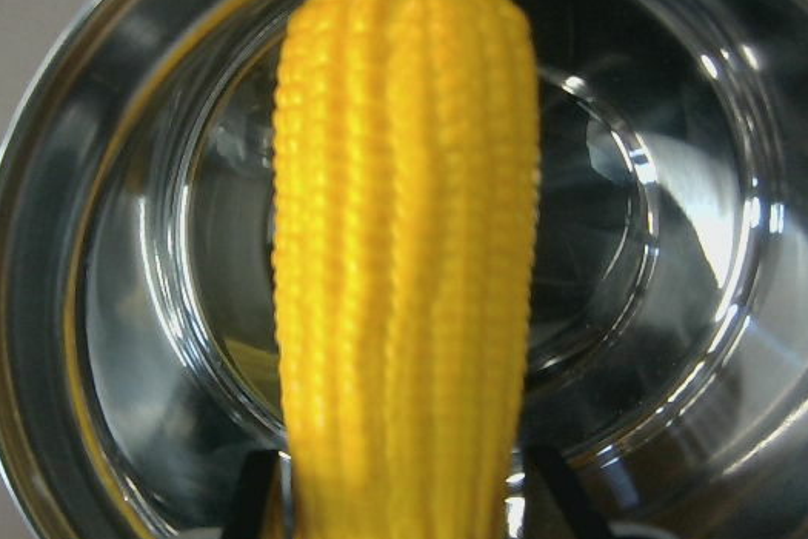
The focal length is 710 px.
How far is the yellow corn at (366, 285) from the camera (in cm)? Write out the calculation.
Actual span: about 5.1 cm
Edge pixels: (275, 284), (528, 287)
Span in the image = sqrt((528 - 275)^2 + (287 - 284)^2) = 253 px
Distance from the camera = focal length * actual span / span in the image = 710 * 5.1 / 253 = 14.3 cm
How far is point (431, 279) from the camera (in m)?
0.133
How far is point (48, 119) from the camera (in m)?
0.138
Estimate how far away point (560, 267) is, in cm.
26.2
